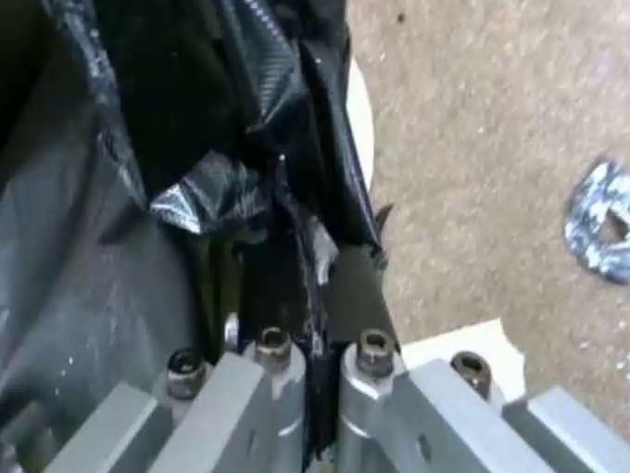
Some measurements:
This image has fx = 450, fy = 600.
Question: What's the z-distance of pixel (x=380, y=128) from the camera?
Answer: 40.1 centimeters

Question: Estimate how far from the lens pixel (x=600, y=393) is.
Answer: 35.1 centimeters

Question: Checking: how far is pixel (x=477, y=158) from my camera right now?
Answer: 38.1 centimeters

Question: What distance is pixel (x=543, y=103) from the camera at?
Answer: 36.7 centimeters

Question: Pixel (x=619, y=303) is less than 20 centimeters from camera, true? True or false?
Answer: False

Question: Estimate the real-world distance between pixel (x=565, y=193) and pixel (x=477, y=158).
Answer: 6.6 centimeters

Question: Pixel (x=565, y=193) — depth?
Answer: 36.2 centimeters

